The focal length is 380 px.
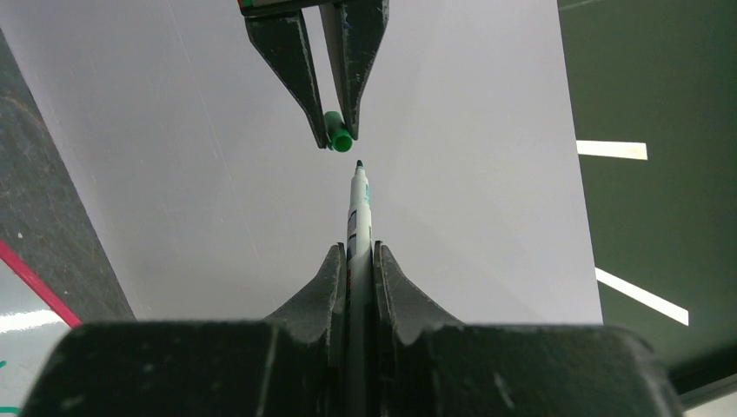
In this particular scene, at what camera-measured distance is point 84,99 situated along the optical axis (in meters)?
0.616

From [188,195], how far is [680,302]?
1332 millimetres

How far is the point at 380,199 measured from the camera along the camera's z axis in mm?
735

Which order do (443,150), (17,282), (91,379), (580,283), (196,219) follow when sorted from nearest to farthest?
(91,379) → (17,282) → (196,219) → (443,150) → (580,283)

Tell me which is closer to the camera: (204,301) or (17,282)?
(17,282)

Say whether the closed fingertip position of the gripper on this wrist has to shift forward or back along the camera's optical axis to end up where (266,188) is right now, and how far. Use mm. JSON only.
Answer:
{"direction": "forward", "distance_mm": 548}

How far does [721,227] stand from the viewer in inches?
40.95

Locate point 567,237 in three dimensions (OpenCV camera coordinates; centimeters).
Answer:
(44.0, 6.1, 81.9)

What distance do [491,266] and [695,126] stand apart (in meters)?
0.690

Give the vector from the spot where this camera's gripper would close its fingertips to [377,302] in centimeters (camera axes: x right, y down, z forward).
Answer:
(0.4, 0.5, -6.3)

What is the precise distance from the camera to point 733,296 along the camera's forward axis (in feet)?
3.600

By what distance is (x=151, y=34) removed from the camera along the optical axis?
617 mm

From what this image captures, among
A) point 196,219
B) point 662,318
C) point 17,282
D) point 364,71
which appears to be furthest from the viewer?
point 662,318

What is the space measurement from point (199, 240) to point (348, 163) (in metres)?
0.310

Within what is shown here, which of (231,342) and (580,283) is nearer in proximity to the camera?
(231,342)

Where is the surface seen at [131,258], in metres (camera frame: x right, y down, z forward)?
(-0.426, 0.088, 0.676)

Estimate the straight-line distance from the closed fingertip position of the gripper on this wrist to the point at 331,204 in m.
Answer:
0.578

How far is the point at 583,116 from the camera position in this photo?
90.2 cm

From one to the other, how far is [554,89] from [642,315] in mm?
765

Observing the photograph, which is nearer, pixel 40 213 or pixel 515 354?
pixel 515 354

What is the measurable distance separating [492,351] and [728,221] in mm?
1418

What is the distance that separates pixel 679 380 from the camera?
1.137 m

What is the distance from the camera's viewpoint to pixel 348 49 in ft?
0.548

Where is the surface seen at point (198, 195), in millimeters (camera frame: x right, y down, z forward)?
(-304, -26, 678)

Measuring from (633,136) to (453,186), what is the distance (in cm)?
54.7

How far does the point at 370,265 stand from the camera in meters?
0.113

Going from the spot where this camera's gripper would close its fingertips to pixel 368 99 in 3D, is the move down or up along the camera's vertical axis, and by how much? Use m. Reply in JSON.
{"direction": "up", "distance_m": 0.220}
